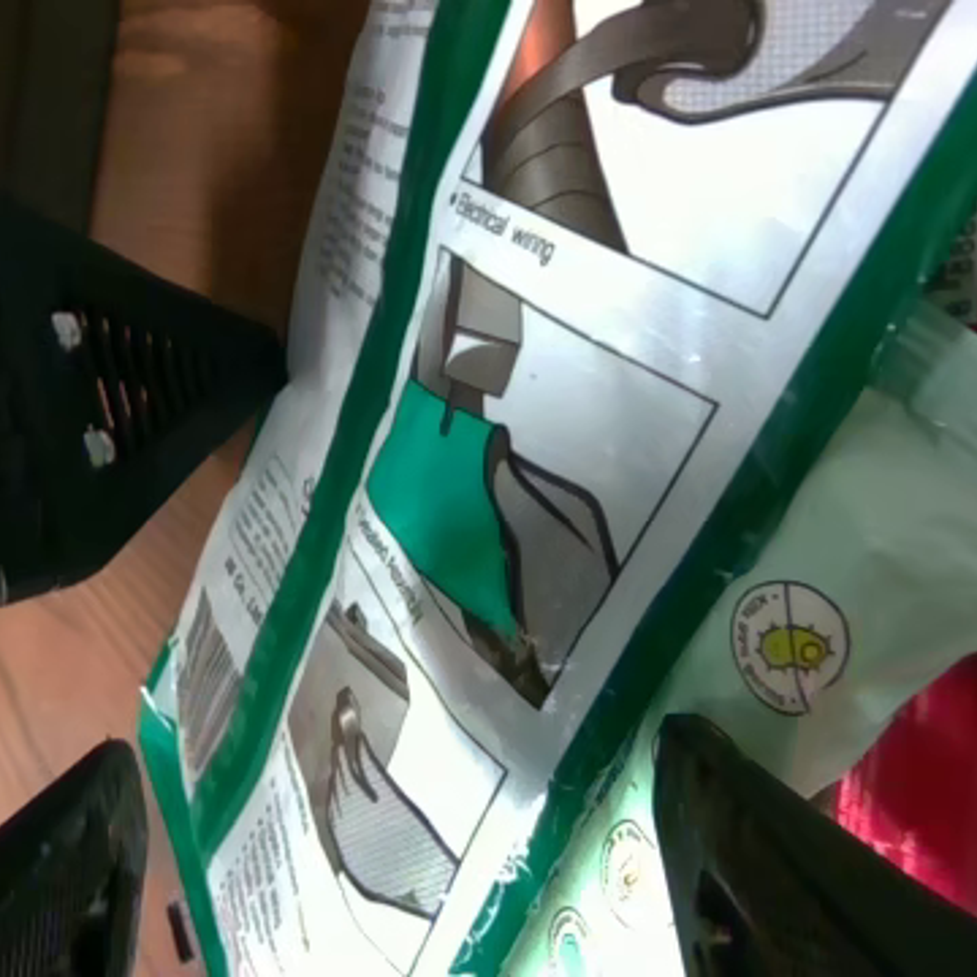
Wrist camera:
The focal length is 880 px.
Left or right: which direction should I push the barcode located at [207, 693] to close its gap with the photo's centre line?
right
Is the strip of image to the left of the barcode narrower than the strip to its right?
yes
